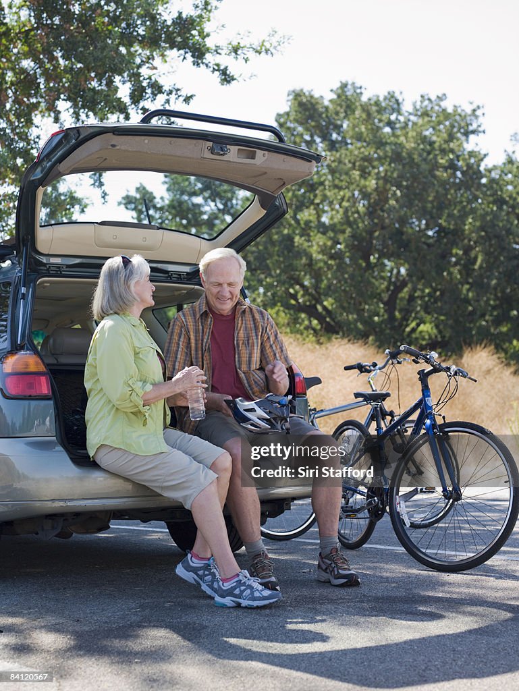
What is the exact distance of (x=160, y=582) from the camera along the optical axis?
5.27 m

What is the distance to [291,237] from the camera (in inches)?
1220

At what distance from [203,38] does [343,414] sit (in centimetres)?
618

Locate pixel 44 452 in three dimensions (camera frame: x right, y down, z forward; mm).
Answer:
(-1119, 556, 4902)

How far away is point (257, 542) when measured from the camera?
195 inches

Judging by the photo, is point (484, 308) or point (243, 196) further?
point (484, 308)

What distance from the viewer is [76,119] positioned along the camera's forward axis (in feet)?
44.2

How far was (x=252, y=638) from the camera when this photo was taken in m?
3.94

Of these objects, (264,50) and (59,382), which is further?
(264,50)

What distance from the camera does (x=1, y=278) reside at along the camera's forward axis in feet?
19.2

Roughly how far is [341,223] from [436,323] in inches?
180

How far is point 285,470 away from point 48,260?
1.92m

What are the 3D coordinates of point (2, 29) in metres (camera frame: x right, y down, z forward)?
(-3.70, -4.55, 13.58)

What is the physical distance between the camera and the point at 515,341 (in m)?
30.8

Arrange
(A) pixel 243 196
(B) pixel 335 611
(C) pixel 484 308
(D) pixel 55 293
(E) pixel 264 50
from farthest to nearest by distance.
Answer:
(C) pixel 484 308 > (E) pixel 264 50 > (A) pixel 243 196 > (D) pixel 55 293 > (B) pixel 335 611

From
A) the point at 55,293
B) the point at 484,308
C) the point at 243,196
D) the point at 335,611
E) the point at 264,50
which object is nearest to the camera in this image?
the point at 335,611

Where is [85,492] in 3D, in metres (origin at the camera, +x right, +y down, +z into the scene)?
(-0.90, 0.76, 4.89)

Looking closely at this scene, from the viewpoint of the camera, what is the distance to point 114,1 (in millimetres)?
13625

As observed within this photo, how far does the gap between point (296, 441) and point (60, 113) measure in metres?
9.77

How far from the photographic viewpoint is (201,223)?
2841 cm

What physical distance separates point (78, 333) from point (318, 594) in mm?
2723

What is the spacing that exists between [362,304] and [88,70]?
18.6 m

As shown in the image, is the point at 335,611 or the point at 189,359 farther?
the point at 189,359
